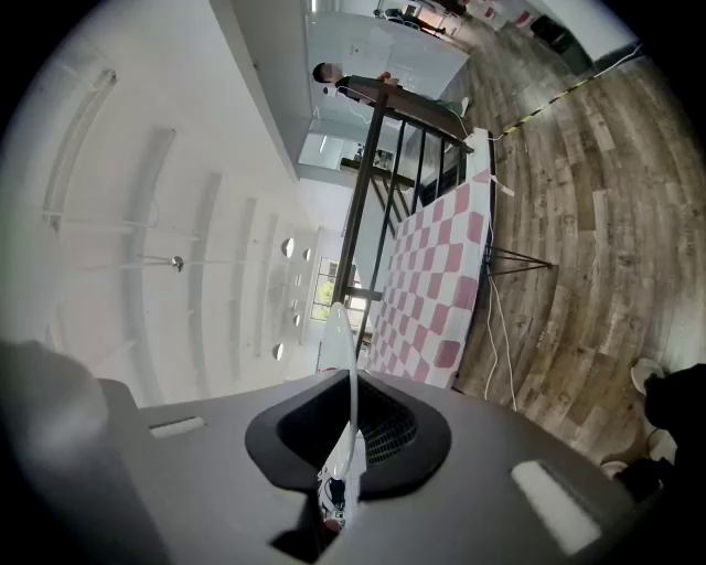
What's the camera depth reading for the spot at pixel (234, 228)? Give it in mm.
3387

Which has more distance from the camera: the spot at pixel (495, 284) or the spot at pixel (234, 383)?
spot at pixel (234, 383)

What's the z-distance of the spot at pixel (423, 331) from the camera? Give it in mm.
516

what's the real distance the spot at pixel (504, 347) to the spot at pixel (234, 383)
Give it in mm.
5984

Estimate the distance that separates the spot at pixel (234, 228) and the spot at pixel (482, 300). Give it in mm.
4702

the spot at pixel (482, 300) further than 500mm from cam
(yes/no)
yes

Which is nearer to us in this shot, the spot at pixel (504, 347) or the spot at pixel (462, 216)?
spot at pixel (462, 216)

